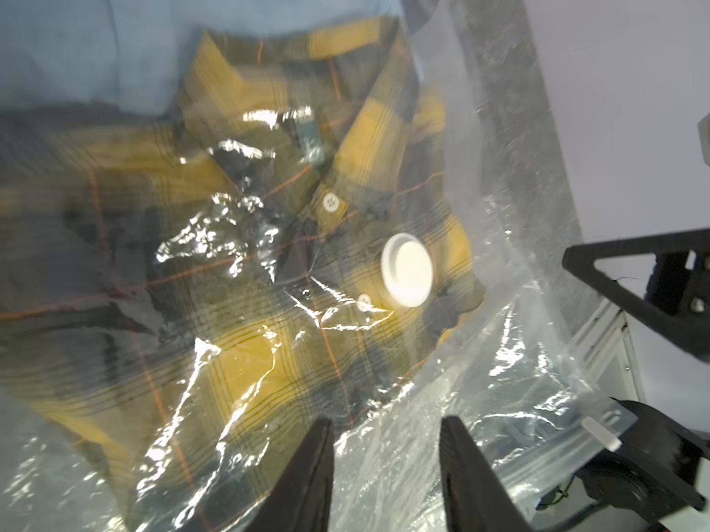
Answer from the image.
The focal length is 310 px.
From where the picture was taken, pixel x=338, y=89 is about 0.211 meters away.
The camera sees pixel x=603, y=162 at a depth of 0.466 meters.
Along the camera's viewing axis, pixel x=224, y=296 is 0.180 meters out.
